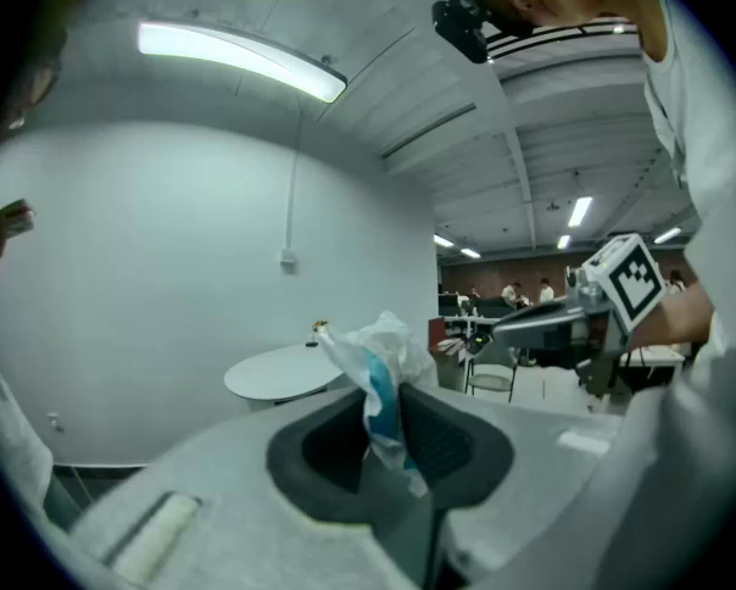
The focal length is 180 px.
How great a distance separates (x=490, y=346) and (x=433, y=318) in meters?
0.75

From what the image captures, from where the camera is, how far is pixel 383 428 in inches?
3.52

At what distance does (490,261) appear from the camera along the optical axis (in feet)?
15.03

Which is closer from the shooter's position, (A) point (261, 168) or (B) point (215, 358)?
(B) point (215, 358)

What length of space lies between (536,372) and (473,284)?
124.87 inches

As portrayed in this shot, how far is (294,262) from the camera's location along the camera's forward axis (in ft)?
3.72

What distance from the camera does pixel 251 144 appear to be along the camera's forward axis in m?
0.89

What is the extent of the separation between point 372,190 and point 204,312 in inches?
62.95

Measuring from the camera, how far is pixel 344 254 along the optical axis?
1.38 metres

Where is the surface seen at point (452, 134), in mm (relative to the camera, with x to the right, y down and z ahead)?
(686, -1326, 1142)

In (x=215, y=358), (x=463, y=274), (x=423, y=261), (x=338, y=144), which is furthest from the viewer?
(x=463, y=274)

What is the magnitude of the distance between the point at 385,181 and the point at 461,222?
89.59 inches

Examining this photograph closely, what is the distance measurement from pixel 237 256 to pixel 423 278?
1.82m

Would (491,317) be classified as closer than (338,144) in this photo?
No

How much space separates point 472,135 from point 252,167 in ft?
5.32

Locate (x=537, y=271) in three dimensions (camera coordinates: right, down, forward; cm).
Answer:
(455.8, -64.9, 383.9)

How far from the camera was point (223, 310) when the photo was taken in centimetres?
85.8

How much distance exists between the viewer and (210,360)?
0.79m

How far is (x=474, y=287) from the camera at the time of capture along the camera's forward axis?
4821 mm

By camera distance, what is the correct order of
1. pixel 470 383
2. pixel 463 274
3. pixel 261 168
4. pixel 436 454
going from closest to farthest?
pixel 436 454, pixel 261 168, pixel 470 383, pixel 463 274

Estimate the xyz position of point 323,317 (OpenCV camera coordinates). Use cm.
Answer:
(-31.2, 15.8, 126.5)

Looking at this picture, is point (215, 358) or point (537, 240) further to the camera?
point (537, 240)

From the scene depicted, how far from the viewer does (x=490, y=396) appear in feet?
5.96
